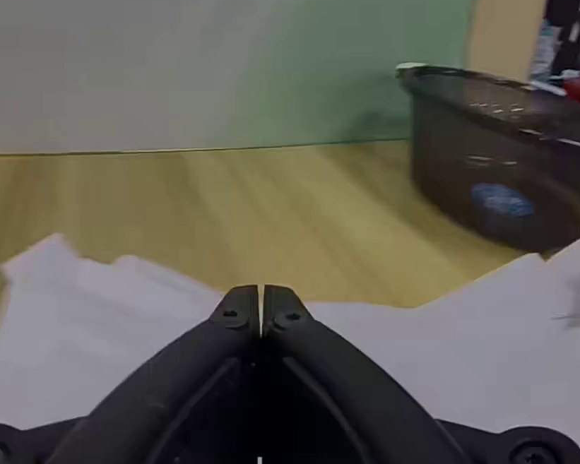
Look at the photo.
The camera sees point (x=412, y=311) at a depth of 33.3 cm.
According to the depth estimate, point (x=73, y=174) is 43.6 cm from the camera.
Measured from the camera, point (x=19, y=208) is 35.9 cm away.
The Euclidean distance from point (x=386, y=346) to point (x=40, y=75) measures 46.7 cm.
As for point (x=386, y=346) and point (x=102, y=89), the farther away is point (x=102, y=89).
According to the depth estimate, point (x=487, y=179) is 41.1 cm from the camera.
